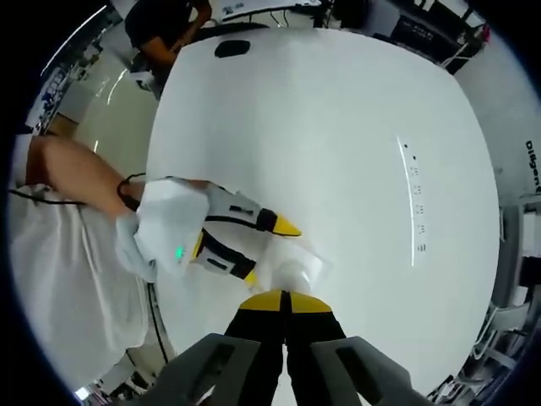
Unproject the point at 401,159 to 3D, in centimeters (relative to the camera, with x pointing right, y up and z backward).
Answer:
(26.8, 11.2, -31.5)

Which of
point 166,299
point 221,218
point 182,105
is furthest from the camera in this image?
point 182,105

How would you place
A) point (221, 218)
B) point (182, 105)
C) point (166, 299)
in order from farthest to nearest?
point (182, 105) → point (166, 299) → point (221, 218)

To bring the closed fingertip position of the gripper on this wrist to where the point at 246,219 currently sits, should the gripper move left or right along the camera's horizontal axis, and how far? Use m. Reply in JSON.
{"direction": "left", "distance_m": 0.048}

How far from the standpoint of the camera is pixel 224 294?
0.977 ft

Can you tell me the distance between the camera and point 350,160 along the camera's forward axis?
0.315 meters

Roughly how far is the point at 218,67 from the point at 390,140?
46.0 cm

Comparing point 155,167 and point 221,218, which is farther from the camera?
point 155,167

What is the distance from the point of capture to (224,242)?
0.305 metres

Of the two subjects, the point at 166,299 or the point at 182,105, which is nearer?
the point at 166,299

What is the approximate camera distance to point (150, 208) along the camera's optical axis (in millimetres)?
124

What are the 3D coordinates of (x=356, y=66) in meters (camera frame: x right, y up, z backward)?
(0.208, 0.390, -0.334)

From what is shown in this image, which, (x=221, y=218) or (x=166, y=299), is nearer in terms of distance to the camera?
(x=221, y=218)

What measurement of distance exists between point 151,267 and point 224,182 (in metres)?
0.218

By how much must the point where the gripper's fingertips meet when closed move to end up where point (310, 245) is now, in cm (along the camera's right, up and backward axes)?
(4.3, -0.6, -17.7)

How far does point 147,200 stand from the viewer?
126 mm

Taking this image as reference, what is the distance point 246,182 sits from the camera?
0.313 metres

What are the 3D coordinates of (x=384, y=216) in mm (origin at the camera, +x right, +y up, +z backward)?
(204, -11, -307)

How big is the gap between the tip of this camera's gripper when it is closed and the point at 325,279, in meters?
0.199

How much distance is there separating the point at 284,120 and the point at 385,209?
265 millimetres

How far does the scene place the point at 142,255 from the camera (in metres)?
0.114

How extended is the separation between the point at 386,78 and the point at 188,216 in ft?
1.870

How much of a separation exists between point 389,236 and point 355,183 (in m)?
0.127

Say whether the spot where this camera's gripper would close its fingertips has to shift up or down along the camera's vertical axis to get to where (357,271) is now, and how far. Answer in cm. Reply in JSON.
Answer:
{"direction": "down", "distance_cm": 6.1}

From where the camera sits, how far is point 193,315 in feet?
0.962

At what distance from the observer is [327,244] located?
0.304 m

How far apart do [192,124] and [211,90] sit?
99 millimetres
